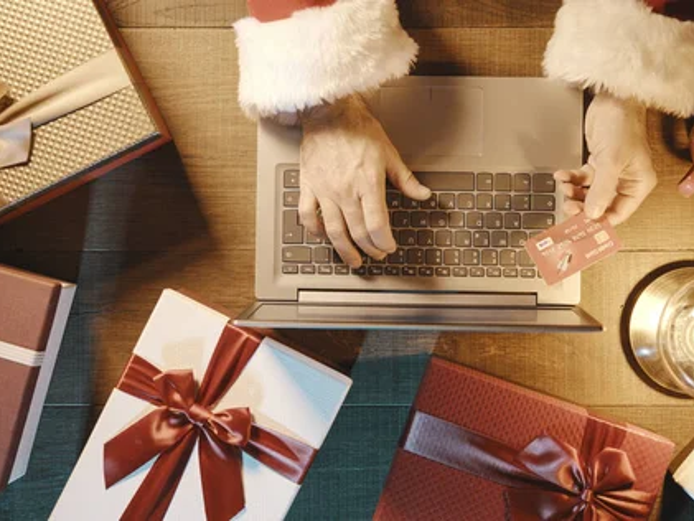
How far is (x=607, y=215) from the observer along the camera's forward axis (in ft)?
2.38

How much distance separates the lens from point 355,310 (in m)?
0.74

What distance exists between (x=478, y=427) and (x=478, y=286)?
0.20 m

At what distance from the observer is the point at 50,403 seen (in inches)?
34.4

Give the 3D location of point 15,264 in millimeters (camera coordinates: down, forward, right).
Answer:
(6, 876, -479)

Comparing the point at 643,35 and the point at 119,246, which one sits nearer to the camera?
the point at 643,35

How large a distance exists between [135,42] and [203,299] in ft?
1.28

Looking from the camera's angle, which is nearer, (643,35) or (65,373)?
(643,35)

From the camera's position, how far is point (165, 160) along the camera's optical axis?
33.8 inches

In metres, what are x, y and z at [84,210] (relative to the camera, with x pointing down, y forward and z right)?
(-0.07, 0.87, -0.38)

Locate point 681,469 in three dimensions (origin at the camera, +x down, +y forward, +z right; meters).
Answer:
(0.29, 0.74, 0.46)

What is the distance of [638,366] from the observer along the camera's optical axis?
80 centimetres

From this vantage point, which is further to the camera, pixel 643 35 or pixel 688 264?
pixel 688 264

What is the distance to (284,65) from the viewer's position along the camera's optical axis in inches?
25.9

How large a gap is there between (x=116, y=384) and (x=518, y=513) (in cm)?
59

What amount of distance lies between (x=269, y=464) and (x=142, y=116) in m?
0.48

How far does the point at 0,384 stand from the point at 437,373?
1.87ft

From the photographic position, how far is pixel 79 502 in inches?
30.5

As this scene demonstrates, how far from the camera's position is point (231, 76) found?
85 cm

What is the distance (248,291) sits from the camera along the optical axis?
849mm

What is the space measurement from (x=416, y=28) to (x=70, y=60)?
46 centimetres
